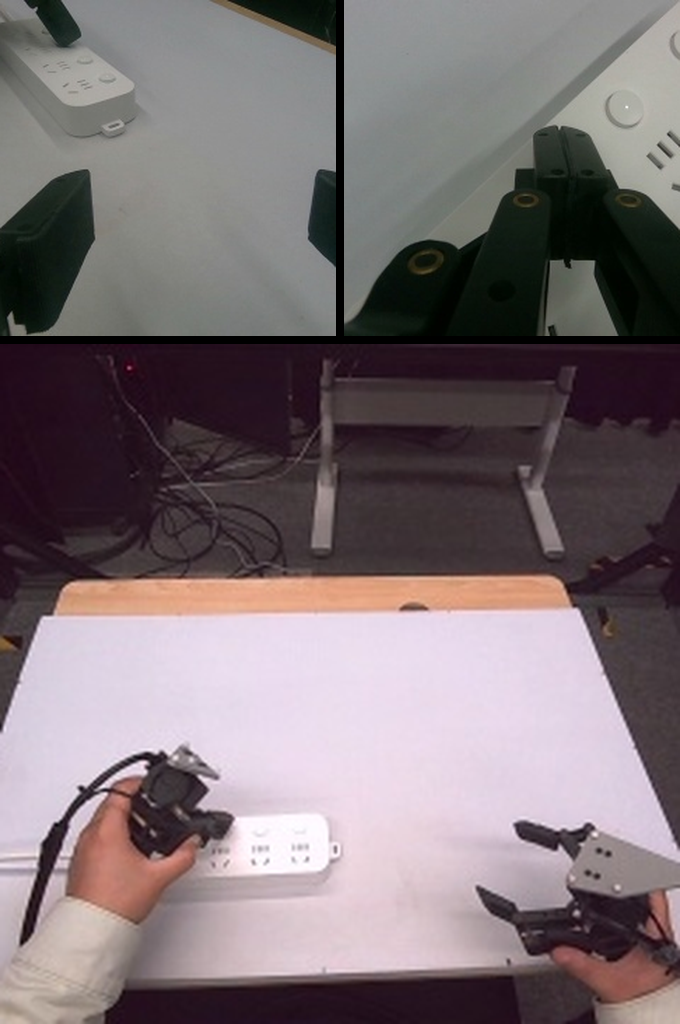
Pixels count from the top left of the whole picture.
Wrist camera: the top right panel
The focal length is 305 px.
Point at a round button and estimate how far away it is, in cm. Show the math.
Location: (624, 108)
Endpoints: (624, 90), (624, 128)
Size in the image = 128 - 90 = 38 px
Actual size ≈ 1.6 cm
Depth = focal length × actual size / size in the image = 305 × 1.6 / 38 = 12.8 cm
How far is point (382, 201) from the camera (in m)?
0.13
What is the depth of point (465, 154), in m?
0.14
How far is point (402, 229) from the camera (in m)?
0.13
